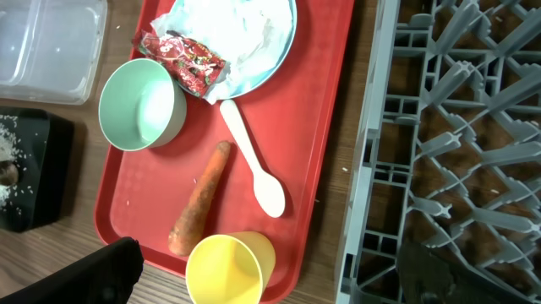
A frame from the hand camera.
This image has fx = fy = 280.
The z-distance from the camera to pixel (44, 35) is 47.2 centimeters.
Looking through the camera, pixel (447, 54) is about 27.4 centimeters away.
The distance from the camera to pixel (427, 82) comes out to 28.1 centimeters.
The camera sees pixel (408, 13) at a depth of 30.2 centimeters.
The image puts pixel (23, 181) at a depth of 45.6 centimeters.
Pixel (317, 76) has a depth from the camera of 32.5 centimeters.
The camera sees pixel (150, 14) at a depth of 40.6 centimeters.
Straight-line distance, pixel (317, 76) to pixel (23, 181): 50.7 centimeters.
